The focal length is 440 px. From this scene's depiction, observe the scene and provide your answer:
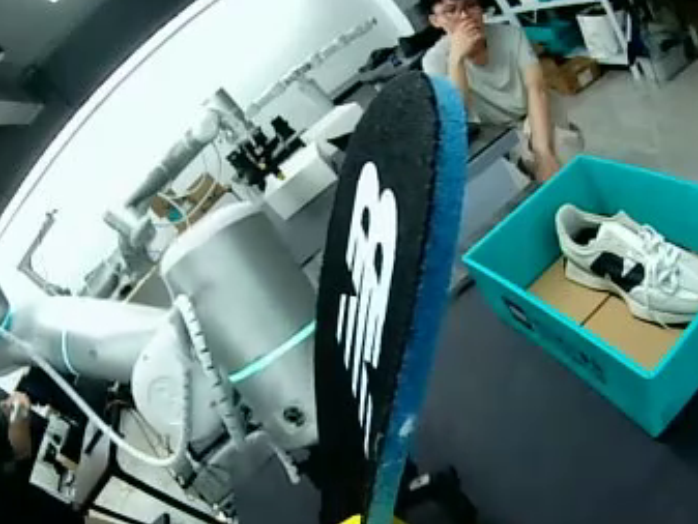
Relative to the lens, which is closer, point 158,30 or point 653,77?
point 653,77

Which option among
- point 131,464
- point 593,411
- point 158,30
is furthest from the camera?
point 158,30

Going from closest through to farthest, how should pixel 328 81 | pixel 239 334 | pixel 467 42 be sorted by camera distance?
pixel 239 334 < pixel 467 42 < pixel 328 81

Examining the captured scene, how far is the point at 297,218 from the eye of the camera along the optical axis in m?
1.848

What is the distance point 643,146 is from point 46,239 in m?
5.284

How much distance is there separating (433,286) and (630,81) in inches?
140.08

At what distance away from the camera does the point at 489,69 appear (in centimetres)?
150.9

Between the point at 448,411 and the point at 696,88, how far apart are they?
2.985 m

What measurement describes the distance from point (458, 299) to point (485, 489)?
0.395 meters

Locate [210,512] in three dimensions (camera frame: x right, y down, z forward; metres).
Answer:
(-0.783, 1.309, 1.980)

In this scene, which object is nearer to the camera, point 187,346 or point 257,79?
point 187,346

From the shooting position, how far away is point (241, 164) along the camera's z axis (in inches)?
149.29

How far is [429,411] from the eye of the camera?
0.664 meters

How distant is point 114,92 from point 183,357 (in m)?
4.602

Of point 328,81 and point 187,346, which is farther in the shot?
point 328,81

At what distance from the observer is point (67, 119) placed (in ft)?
12.121

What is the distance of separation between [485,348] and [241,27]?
4.479m

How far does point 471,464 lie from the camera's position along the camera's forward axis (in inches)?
21.30

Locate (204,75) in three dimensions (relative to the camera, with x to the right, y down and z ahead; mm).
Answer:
(-1483, -1991, 4062)

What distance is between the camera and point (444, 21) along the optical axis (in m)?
1.356

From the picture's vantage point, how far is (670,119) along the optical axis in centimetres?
203.8

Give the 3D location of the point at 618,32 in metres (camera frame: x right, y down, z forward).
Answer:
(1.884, -1.844, 2.454)

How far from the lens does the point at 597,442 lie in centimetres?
44.4
